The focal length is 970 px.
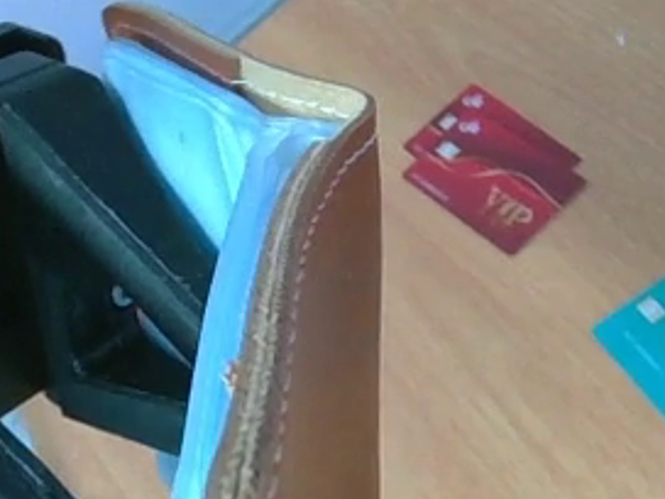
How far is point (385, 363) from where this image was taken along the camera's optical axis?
0.48 meters

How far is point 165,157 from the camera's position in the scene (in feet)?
0.49

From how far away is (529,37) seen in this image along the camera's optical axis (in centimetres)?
55.1

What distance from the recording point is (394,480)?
451 millimetres

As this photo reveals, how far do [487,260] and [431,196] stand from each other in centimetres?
5.2

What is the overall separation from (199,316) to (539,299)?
1.167ft

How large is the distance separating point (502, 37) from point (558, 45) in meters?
0.03

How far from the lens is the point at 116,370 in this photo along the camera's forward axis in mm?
169

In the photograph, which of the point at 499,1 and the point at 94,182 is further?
the point at 499,1

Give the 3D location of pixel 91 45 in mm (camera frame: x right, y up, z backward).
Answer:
(-172, 145, -677)

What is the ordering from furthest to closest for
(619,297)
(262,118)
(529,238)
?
(529,238)
(619,297)
(262,118)

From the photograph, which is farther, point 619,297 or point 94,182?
point 619,297

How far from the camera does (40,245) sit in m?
0.16

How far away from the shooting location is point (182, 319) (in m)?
0.14

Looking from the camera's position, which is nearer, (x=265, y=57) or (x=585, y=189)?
(x=585, y=189)

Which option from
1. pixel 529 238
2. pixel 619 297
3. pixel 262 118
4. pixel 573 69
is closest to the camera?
pixel 262 118

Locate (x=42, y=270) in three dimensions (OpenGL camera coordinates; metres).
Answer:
(-0.051, -0.004, -0.164)

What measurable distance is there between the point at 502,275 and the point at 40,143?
36.0cm

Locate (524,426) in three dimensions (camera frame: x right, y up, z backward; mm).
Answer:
(85, -80, -441)

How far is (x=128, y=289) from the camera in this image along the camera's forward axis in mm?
144

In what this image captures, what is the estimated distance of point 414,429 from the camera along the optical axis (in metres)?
0.46

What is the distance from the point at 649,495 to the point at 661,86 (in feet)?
0.69

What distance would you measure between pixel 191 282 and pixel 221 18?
0.61 m
